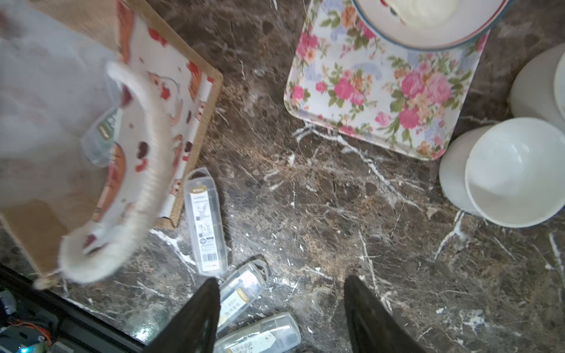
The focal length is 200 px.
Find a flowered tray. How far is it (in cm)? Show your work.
Location: (379, 91)
Opposite edges: (296, 50), (464, 99)
Apparent size = √((464 − 296)² + (99 − 50)²) = 175 px
Real size ≈ 21.4 cm
Distance from the camera = focal length × real size / apparent size = 200 × 21.4 / 175 = 24.5 cm
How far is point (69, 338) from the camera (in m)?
0.317
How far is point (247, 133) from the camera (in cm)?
27.8
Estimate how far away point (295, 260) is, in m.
0.283
